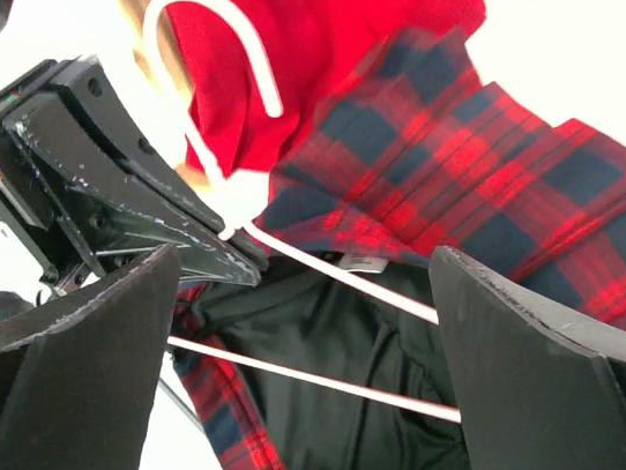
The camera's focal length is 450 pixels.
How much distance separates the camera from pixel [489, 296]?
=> 0.11 m
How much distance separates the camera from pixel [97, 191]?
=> 0.20 m
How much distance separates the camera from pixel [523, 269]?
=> 0.35 m
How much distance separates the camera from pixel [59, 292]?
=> 0.22 m
